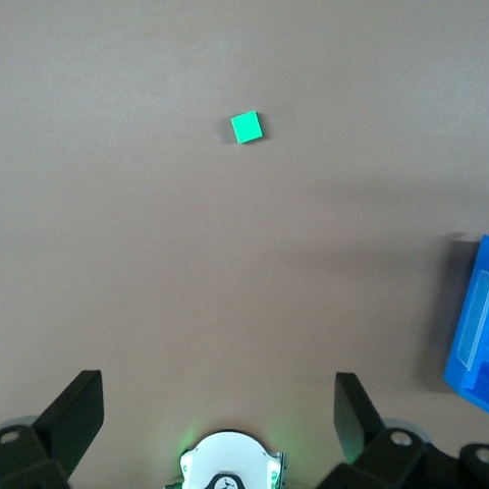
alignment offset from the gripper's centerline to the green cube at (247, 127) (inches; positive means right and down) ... 0.5, -7.7
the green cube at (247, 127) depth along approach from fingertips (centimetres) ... 40.1
